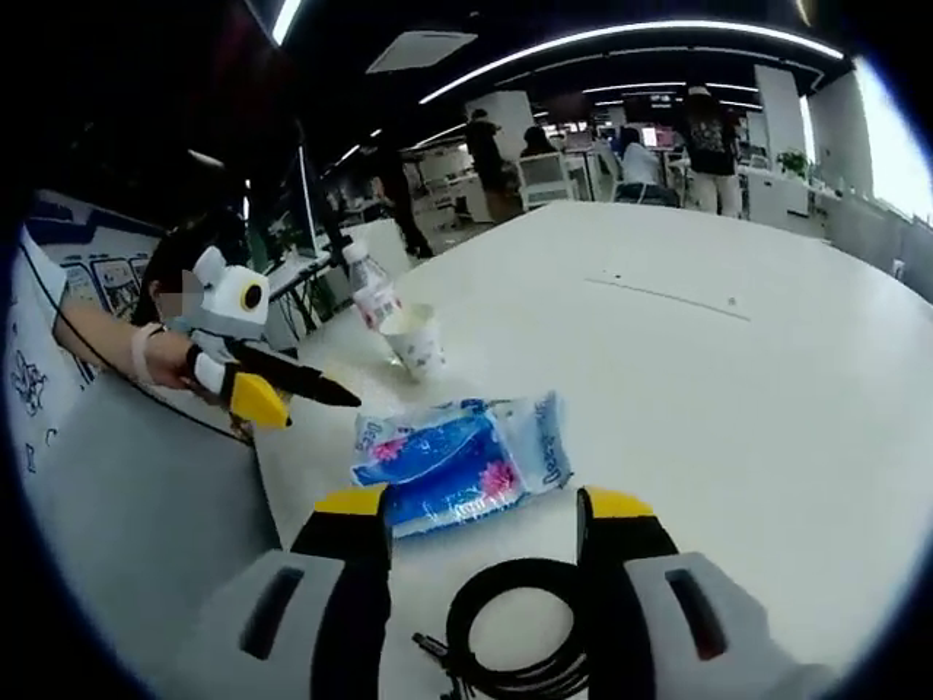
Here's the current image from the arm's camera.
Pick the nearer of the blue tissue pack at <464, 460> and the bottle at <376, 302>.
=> The closer one is the blue tissue pack.
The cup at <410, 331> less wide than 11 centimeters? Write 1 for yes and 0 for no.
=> 1
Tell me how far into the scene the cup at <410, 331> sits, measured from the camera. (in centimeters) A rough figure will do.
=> Around 33 centimeters.
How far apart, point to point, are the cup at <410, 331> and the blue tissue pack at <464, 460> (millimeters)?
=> Close to 155 millimeters.
